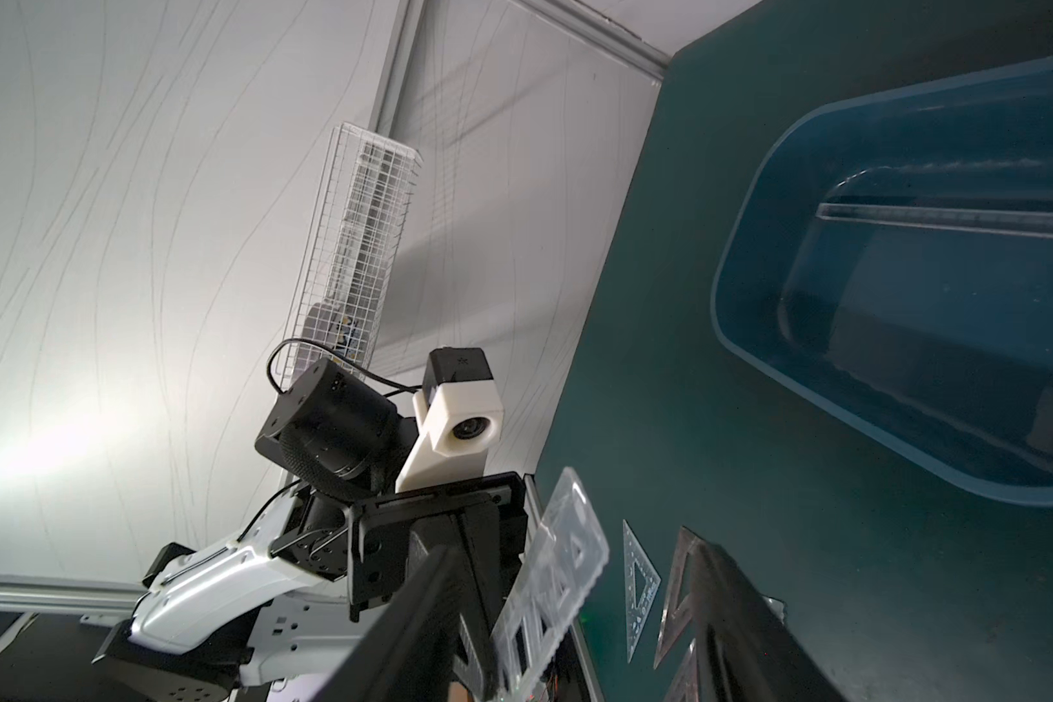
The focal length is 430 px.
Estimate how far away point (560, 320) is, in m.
0.750
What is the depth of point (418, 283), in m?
0.686
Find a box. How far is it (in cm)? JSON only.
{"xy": [769, 219], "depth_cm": 33.4}
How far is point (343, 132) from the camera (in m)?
0.504
